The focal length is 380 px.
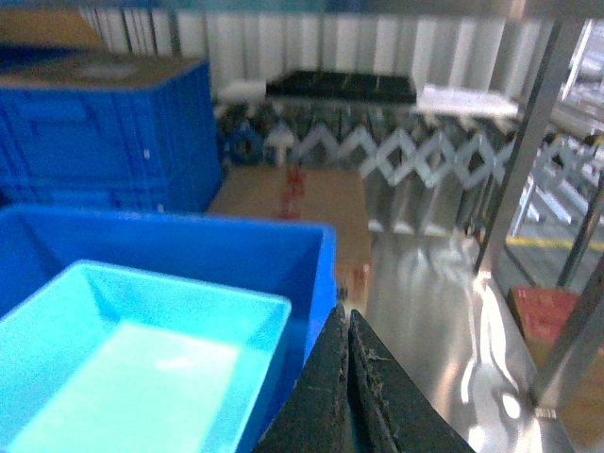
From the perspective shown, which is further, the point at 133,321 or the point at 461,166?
the point at 461,166

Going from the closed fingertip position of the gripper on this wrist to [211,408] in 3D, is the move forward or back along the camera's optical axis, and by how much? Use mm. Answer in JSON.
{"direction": "forward", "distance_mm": 352}

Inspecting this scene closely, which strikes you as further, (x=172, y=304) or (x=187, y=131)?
(x=187, y=131)

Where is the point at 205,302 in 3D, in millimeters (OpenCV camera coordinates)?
(-133, 88, 495)

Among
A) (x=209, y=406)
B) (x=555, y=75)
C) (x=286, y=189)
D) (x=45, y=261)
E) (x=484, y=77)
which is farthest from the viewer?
(x=484, y=77)

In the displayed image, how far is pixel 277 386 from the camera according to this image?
1.573 feet

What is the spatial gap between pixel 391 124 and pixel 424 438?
1111 millimetres

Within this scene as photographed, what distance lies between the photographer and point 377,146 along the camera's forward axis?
1077mm

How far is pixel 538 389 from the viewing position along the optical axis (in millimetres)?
663

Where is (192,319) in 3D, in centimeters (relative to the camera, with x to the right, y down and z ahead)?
(-15.8, 11.5, 51.8)

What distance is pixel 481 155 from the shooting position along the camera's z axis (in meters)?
1.051

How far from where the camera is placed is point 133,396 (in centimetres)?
46.5

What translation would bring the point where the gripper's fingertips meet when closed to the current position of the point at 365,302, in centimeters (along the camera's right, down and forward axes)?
(11.4, 11.8, 69.4)

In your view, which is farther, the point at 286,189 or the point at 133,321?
the point at 286,189

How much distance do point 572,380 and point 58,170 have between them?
3.106 feet

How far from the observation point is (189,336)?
1.767ft

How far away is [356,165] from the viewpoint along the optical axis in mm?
1105

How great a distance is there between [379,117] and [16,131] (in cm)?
86.5

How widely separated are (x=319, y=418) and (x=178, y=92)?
0.765 meters

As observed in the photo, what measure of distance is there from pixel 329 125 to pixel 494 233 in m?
0.531

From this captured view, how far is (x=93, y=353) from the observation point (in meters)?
0.516

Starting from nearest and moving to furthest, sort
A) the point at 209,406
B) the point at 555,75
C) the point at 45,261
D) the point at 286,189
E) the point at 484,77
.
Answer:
the point at 209,406, the point at 45,261, the point at 555,75, the point at 286,189, the point at 484,77

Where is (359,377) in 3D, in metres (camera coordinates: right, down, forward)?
(0.011, 0.030, 0.079)

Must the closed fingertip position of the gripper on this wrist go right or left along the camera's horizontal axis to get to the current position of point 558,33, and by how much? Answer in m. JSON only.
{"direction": "right", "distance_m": 0.459}

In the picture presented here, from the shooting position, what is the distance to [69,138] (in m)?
0.631

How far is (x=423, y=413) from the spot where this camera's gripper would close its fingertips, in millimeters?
38

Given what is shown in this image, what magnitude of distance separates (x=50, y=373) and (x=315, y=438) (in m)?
0.555
